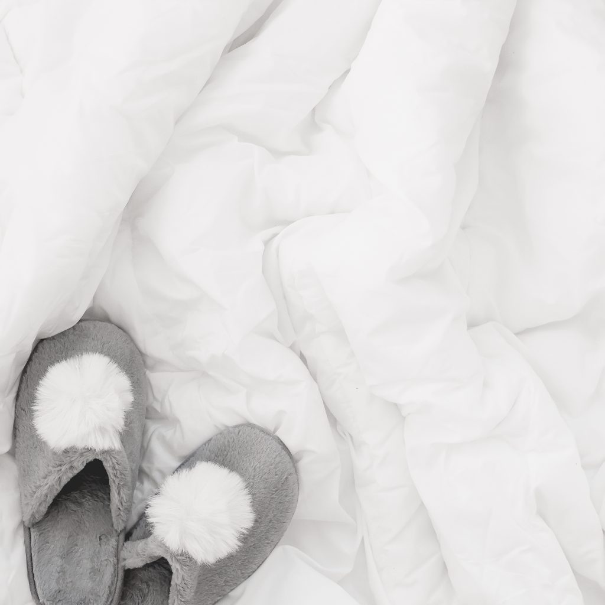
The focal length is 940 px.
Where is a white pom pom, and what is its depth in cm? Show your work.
Position in the image: (201, 512)
Endpoints: (152, 523), (251, 501)
Apparent size = √((251 - 152)² + (523 - 501)²) = 101 px
Physical size ≈ 7.8 cm
Depth = focal length × physical size / apparent size = 940 × 7.8 / 101 = 72.6 cm
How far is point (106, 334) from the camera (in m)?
0.768
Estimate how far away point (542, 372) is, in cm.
77.3
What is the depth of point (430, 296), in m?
0.725
